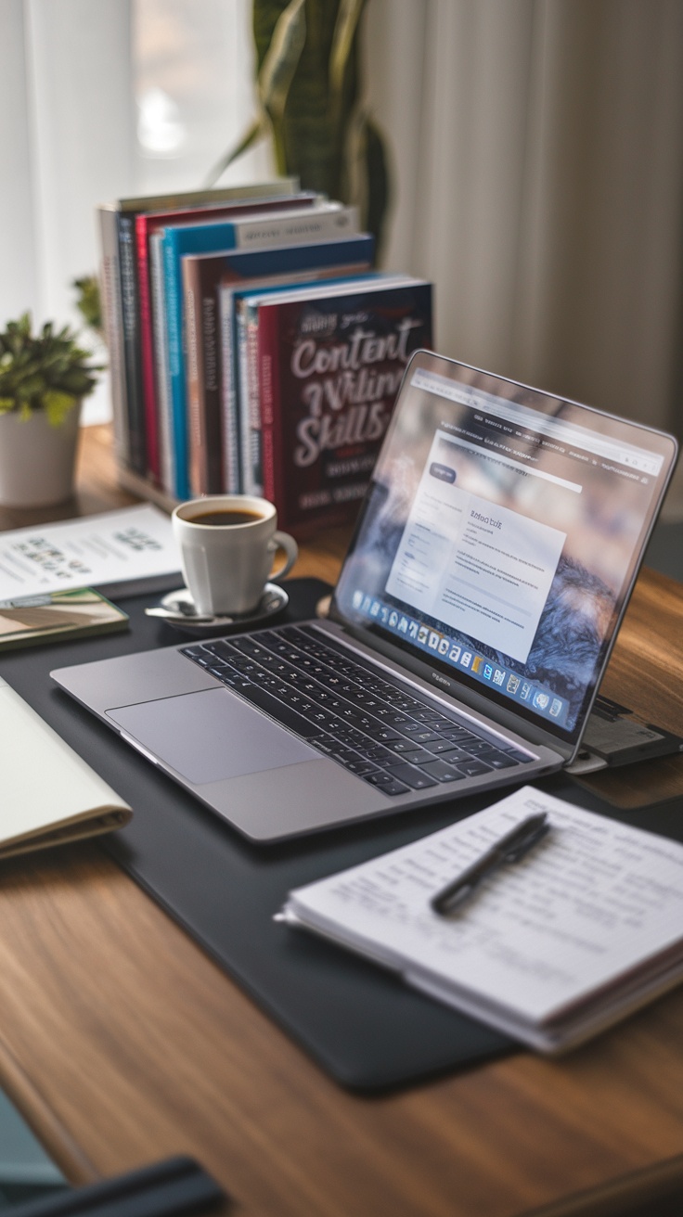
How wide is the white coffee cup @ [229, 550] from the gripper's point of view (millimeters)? 80mm wide.
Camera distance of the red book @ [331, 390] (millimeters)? I'd estimate 1454mm.
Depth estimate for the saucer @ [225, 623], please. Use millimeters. 1293mm.
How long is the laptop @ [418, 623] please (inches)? Best guess, 13.9in.
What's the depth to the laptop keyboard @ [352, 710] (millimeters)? Approximately 1167mm.
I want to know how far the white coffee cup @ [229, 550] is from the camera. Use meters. 1.287m or so.
